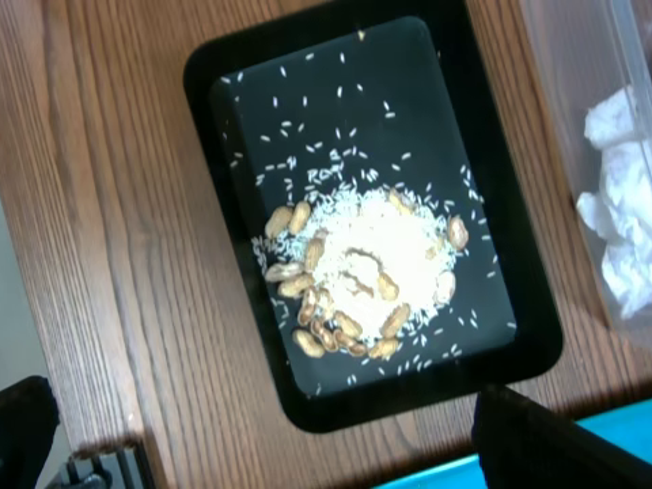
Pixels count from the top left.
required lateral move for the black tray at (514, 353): Right
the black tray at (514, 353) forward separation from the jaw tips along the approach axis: 179 millimetres
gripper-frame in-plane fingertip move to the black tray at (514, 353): 179 millimetres right; 136 millimetres down
